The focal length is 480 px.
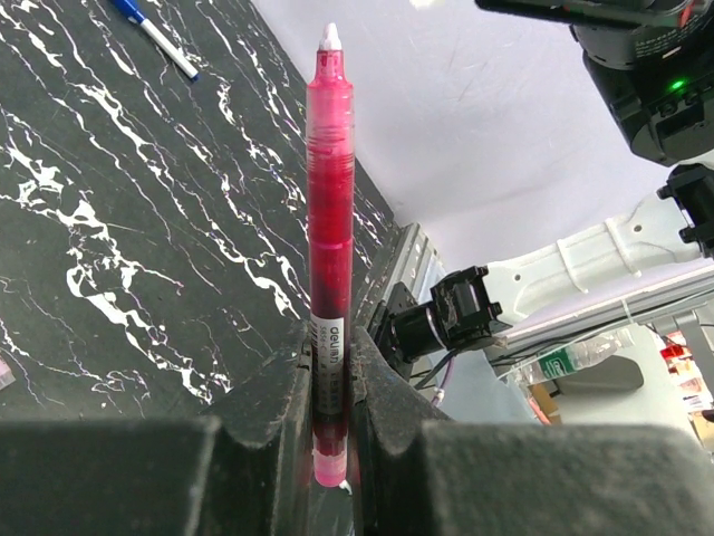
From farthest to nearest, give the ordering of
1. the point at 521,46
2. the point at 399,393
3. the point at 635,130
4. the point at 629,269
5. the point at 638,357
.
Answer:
the point at 638,357 → the point at 521,46 → the point at 629,269 → the point at 635,130 → the point at 399,393

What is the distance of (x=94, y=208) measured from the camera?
0.34 meters

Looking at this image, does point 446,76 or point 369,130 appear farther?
point 369,130

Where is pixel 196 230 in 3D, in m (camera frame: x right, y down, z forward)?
(-0.140, -0.033, 0.416)

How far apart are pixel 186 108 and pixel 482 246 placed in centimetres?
56.0

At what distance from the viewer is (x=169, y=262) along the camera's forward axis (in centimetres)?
37.6

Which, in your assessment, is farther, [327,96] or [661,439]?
[327,96]

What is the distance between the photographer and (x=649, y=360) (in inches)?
117.43

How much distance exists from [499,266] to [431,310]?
100 mm

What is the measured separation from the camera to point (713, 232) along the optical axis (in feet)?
1.40

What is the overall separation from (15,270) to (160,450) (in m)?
0.31

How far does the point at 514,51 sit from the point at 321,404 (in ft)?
2.32

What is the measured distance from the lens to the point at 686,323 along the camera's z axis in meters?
0.81

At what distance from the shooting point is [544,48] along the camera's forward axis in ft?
2.25

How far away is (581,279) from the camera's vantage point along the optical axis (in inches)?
19.44

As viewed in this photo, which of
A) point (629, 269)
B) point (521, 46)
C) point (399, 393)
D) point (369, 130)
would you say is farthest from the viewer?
point (369, 130)

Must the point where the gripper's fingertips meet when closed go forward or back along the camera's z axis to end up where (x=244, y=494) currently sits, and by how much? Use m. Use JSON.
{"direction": "back", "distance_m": 0.100}

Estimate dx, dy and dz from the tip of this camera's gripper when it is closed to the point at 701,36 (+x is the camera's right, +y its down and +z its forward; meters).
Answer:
(0.163, -0.123, 0.072)

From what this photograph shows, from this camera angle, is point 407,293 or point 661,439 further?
point 407,293

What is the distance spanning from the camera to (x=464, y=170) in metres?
0.80

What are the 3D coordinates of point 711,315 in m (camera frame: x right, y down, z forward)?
(0.609, 0.082, 0.845)

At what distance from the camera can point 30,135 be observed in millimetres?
320

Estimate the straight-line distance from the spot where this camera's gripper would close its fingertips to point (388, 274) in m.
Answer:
0.56

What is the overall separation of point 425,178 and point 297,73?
265 mm

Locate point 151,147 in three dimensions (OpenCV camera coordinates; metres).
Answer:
(-0.179, -0.104, 0.411)

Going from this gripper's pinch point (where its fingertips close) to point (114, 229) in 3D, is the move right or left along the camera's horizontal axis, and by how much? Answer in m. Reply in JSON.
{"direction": "left", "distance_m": 0.170}

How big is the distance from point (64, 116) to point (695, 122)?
0.40 m
